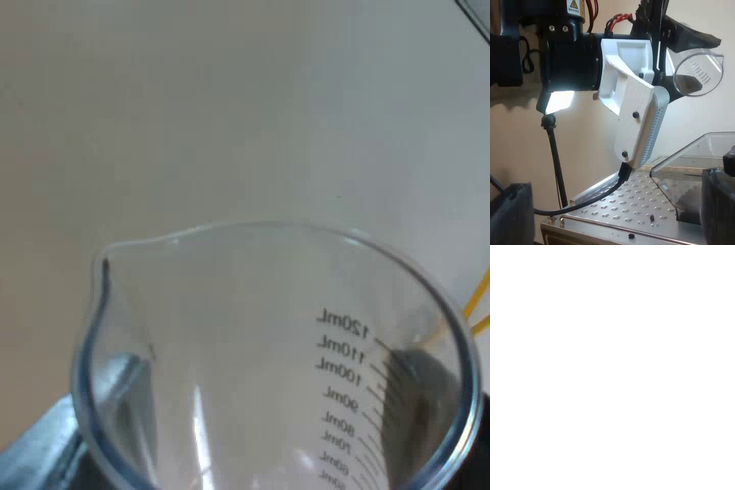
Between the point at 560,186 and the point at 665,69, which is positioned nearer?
the point at 665,69

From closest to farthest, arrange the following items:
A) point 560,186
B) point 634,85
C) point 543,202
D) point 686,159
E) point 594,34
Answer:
1. point 634,85
2. point 594,34
3. point 686,159
4. point 560,186
5. point 543,202

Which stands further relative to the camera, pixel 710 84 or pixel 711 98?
pixel 711 98

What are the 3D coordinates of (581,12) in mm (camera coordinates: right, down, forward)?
(-30, -103, 297)

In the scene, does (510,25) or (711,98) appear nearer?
(510,25)

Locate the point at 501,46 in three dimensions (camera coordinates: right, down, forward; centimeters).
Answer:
(-10.1, -6.9, 28.7)

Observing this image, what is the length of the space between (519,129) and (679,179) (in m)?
1.992

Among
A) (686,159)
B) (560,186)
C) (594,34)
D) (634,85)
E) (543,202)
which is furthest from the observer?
(543,202)

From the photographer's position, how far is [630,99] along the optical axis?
0.896 ft

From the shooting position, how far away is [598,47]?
12.10 inches

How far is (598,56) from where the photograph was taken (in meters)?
0.310

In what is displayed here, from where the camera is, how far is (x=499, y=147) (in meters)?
2.397

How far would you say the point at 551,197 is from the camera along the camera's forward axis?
2.079 m

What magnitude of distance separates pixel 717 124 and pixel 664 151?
275 millimetres

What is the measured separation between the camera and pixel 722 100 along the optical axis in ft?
3.755

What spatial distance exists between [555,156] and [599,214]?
102.1 cm

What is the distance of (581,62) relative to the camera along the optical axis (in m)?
0.310

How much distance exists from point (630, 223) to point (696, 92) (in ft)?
0.536

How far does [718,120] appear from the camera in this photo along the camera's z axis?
1.166 metres

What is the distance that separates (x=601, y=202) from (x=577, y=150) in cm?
136.6

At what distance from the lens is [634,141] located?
0.283 meters

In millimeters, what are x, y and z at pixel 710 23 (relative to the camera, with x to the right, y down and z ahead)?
(347, -351, 1124)

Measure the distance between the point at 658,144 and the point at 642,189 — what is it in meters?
0.949
